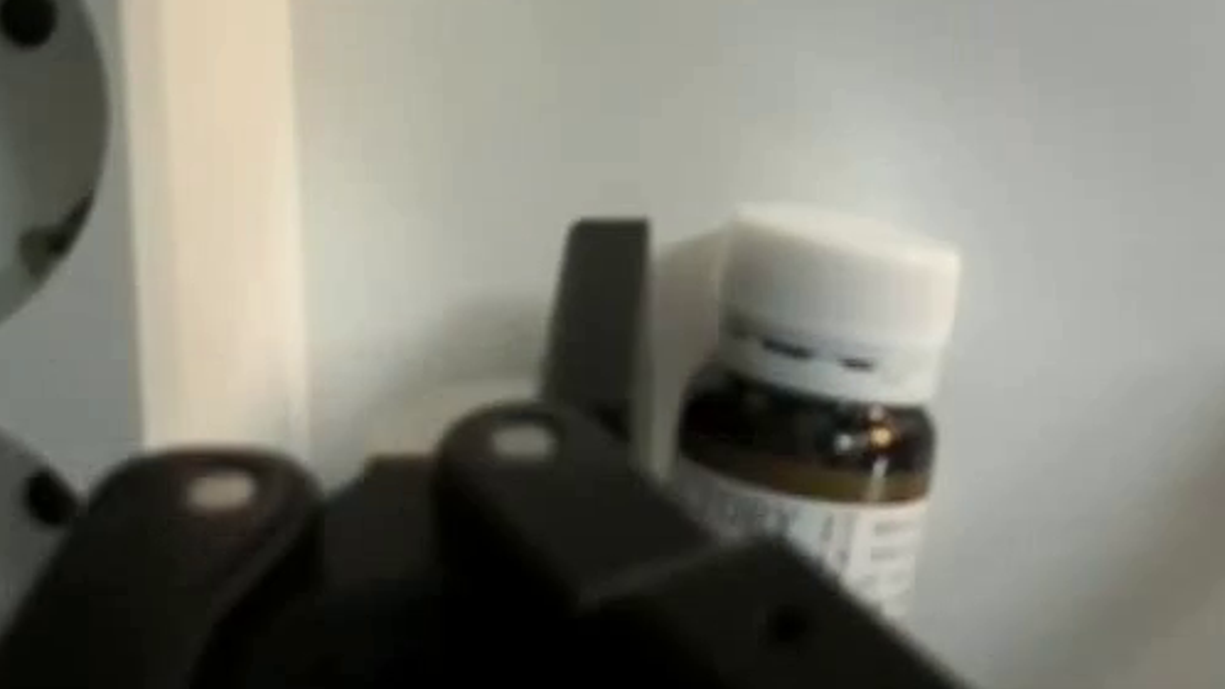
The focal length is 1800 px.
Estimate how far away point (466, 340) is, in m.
0.178
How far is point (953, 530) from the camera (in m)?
0.177
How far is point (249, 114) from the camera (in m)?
0.166
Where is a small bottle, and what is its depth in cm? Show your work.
Pixel: (800, 431)
Edges: (696, 377), (936, 430)
Span in the image = √((936 - 696)² + (430 - 377)²) = 246 px
Real span ≈ 2.2 cm
Distance = focal length · real span / span in the image = 1800 · 2.2 / 246 = 16.1 cm
